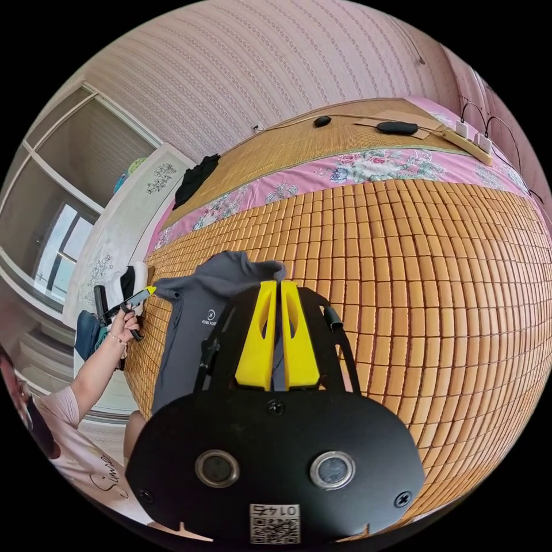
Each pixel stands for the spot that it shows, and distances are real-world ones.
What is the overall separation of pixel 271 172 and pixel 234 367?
2.064ft

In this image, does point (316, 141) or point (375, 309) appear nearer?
point (375, 309)

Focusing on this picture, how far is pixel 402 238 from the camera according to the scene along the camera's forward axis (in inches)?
8.27

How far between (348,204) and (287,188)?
20.0 centimetres

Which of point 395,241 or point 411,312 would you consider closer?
point 411,312

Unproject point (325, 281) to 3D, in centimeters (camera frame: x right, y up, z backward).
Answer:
(8.1, -0.1, -25.7)

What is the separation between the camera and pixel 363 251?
9.44 inches

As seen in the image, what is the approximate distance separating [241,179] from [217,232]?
30.6 centimetres

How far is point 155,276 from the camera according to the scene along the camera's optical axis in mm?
707

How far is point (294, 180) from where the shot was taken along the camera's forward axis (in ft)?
1.377

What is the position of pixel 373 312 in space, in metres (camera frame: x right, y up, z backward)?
(0.137, -0.044, -0.200)

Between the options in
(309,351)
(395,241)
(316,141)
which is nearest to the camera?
(309,351)

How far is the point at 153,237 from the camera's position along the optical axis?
1075 millimetres

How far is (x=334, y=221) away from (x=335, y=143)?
0.380 meters

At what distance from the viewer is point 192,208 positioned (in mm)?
817

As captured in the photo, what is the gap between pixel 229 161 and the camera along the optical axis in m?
0.899

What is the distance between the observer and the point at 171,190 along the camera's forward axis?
3.872 ft

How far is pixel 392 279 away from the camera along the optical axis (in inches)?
7.91

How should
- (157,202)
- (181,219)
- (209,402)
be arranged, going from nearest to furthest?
(209,402)
(181,219)
(157,202)

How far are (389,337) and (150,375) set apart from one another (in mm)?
704

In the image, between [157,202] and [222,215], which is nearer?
[222,215]

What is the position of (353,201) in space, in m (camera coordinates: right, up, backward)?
(0.160, 0.164, -0.288)

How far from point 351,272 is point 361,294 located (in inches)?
1.54
